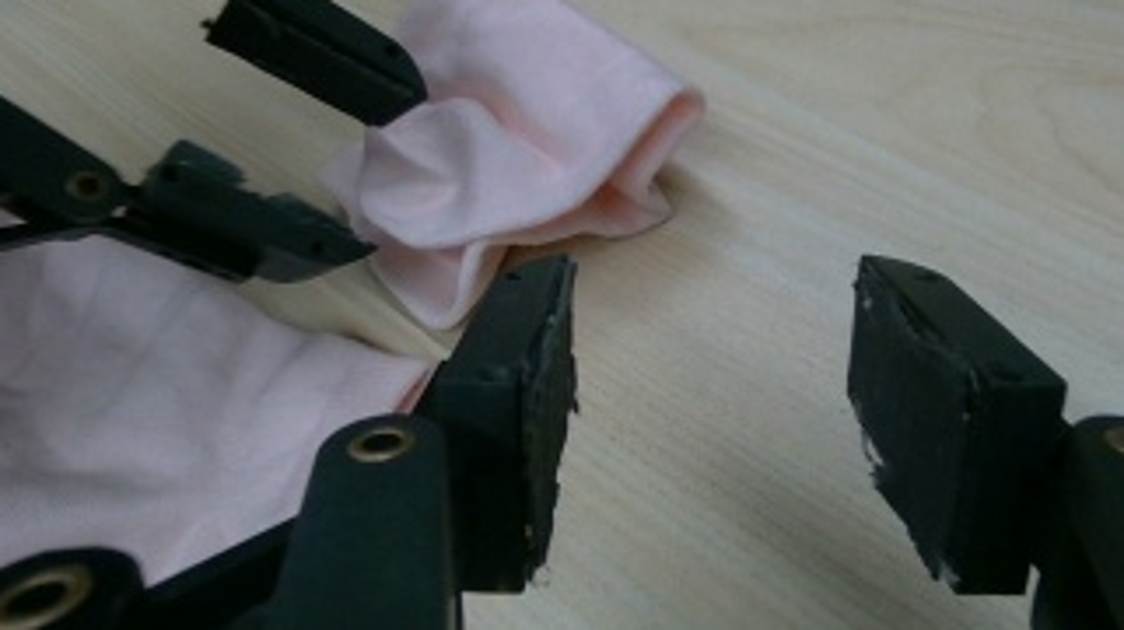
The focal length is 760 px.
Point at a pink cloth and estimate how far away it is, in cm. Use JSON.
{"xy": [519, 162], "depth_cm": 16.4}
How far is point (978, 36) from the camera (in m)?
0.180
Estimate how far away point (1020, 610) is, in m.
0.120
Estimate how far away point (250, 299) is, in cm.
18.9
